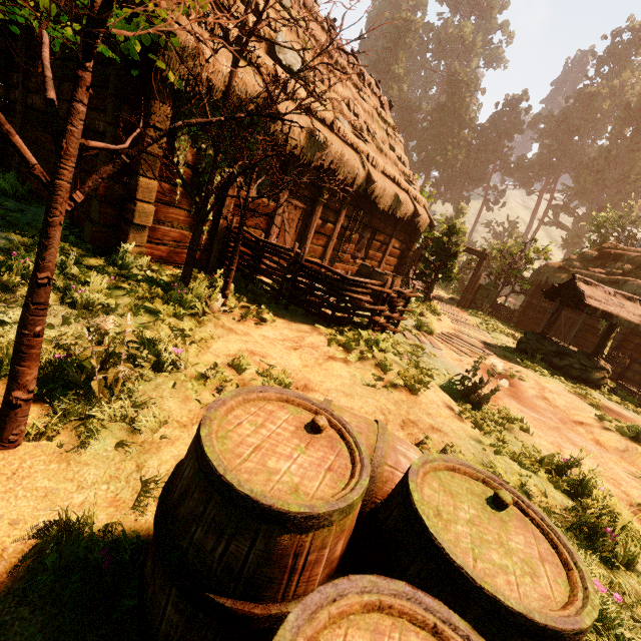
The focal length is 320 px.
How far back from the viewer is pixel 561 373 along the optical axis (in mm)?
9617

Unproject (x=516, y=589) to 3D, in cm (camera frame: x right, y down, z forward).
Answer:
(58, 79, 94)

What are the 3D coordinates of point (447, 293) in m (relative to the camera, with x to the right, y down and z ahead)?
(10.53, -2.21, 26.64)

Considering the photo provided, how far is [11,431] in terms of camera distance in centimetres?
181

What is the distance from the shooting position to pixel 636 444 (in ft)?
18.6

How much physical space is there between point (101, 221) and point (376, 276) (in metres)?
6.87

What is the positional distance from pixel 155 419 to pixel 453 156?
6268 cm

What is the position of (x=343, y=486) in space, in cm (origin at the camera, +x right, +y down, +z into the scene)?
(8, 56, 108)

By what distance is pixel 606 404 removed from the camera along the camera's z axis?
8.49 m

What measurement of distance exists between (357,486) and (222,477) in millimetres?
436

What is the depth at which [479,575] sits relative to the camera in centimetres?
92

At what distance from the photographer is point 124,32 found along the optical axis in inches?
57.6

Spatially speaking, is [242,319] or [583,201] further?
[583,201]

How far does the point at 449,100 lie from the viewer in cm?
5194

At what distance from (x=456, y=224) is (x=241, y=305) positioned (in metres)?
10.7

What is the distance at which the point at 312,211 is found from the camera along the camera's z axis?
873 cm

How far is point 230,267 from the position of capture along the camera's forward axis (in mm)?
4973

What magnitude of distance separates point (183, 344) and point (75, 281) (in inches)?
62.8

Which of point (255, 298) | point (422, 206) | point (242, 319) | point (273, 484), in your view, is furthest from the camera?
point (422, 206)

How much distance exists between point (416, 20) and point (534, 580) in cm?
7487

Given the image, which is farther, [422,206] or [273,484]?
[422,206]

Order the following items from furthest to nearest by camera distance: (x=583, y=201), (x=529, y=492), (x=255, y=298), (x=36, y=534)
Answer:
(x=583, y=201) > (x=255, y=298) > (x=529, y=492) > (x=36, y=534)

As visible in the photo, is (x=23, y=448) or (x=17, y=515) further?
(x=23, y=448)
